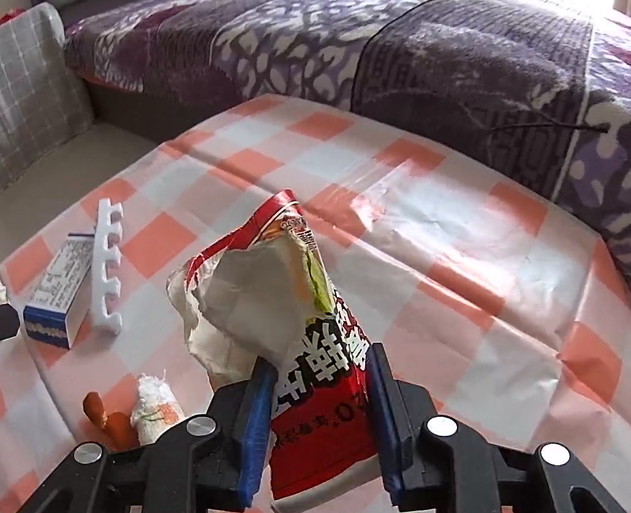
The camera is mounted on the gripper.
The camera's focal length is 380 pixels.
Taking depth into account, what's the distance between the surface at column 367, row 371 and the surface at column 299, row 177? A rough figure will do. Approximately 10 in.
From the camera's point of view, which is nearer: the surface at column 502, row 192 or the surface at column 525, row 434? The surface at column 525, row 434.
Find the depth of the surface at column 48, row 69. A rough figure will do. Approximately 35 in.
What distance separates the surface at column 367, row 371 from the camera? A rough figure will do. Approximately 4 in.
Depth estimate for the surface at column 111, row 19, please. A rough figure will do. Approximately 35 in.
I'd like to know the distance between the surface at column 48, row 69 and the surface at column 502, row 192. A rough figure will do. Approximately 52 in.
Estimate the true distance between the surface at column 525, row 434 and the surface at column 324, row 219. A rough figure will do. Approximately 8 in.
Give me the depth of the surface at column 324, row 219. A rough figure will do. Approximately 12 in.
